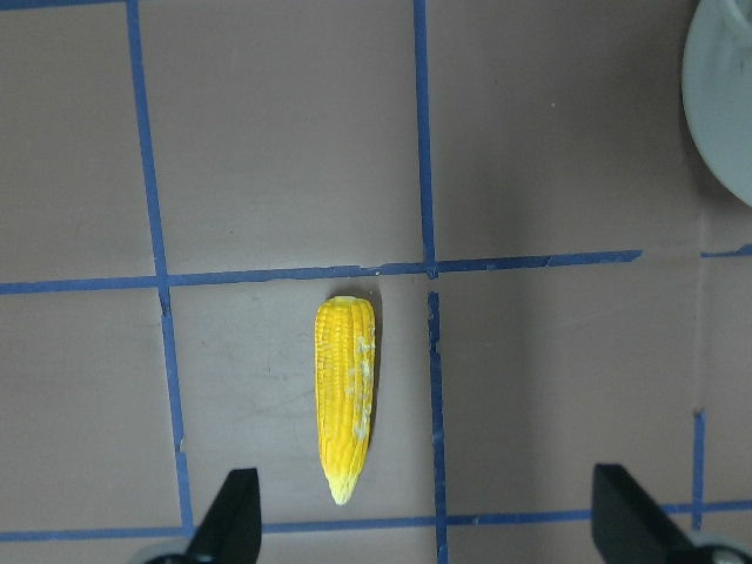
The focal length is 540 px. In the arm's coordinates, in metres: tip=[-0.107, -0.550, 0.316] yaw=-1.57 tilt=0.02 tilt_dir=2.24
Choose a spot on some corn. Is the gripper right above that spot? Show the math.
Corn: pixel (346, 326)
Going straight down, the gripper lands at: (399, 305)
Gap right in the picture ≈ -0.045 m
Gap up in the picture ≈ -0.010 m
Picture right, in the arm's axes = (cos(yaw), sin(yaw)) = (cos(-1.57), sin(-1.57)) = (0.001, -1.000)
Picture up, in the arm's axes = (-sin(yaw), cos(yaw)) = (1.000, 0.001)
Move = gap right × picture right + gap up × picture up = -0.045 × (0.001, -1.000) + (-0.010) × (1.000, 0.001) = (-0.010, 0.045) m
New position = tip + move = (-0.107, -0.550) + (-0.010, 0.045) = (-0.117, -0.505) m
Distance to move = √((-0.010)² + 0.045²) = 0.046 m
Lined up (within 0.02 m)? 0.046 ≥ 0.02, so no
